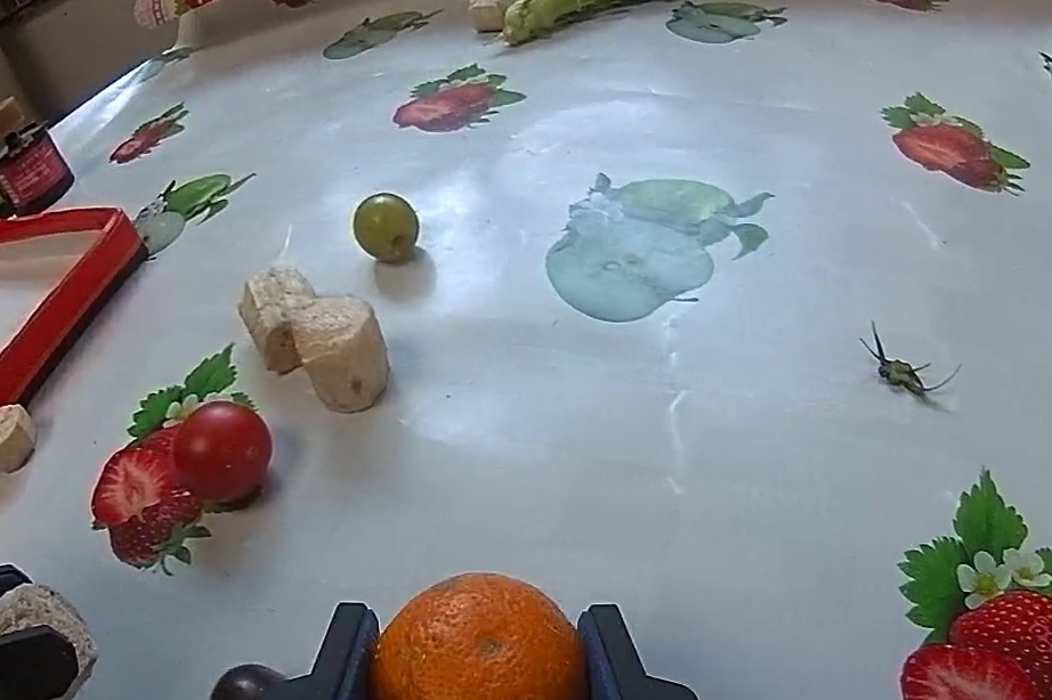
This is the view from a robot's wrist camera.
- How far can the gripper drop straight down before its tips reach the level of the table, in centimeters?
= 4.0
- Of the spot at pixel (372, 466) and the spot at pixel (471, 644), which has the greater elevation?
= spot at pixel (471, 644)
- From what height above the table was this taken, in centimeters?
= 16.1
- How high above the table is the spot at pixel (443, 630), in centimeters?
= 6.2
